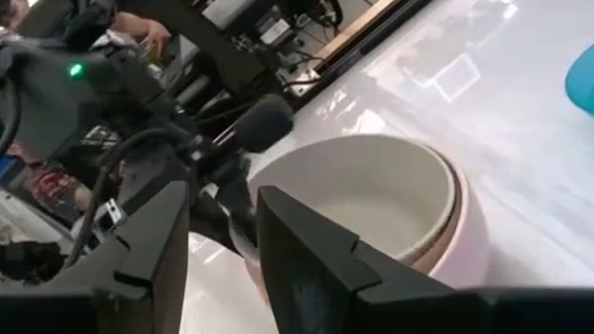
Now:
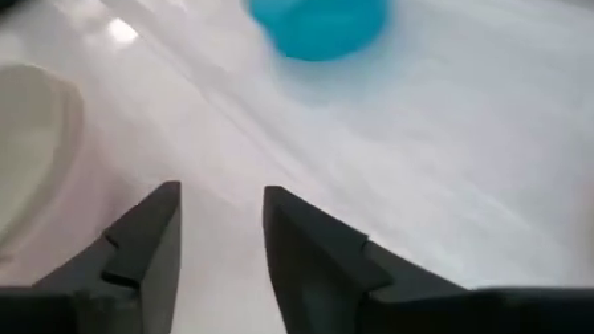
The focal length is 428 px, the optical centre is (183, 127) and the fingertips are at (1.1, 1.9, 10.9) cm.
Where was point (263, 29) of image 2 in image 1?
[592, 117]
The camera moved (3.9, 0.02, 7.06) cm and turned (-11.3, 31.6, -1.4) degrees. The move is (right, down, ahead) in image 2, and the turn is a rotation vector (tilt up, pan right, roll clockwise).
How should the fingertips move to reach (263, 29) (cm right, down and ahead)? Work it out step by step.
Same point in image 1: (592, 117)
Lens distortion: too large to triangulate
Estimated depth ≈ 33.0 cm
Right of the camera = (x - centre x) * depth / focal length = (263 - 183) * 33.0 / 428 = 6.2 cm
Down from the camera = (y - centre y) * depth / focal length = (29 - 127) * 33.0 / 428 = -7.6 cm
From the fingertips = (right, down, depth) - fingertips = (6.2, -7.6, 33.0) - (1.1, 1.9, 10.9) = (5.1, -9.5, 22.1) cm
If I closed now, would that point be between the fingertips? no
